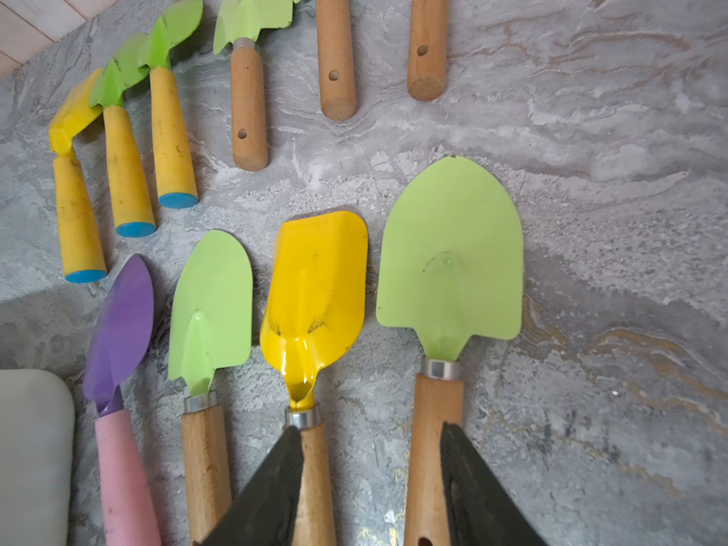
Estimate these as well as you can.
The point at [396, 260] closer than 3 in to the lens?

No

Now determine: the point at [332, 391] or the light green pointed spade located at [450, 255], which is farther from the camera?

point at [332, 391]

Depth difference? the point at [150, 406] vs. the point at [585, 190]. Measure in inches. Just the number.

3.1

For this image, determine the depth of the point at [233, 332]. Measure in inches. Just the number.

7.8

What's the camera depth reading for the yellow metal scoop located at [315, 279], in inches? Just the number.

6.8

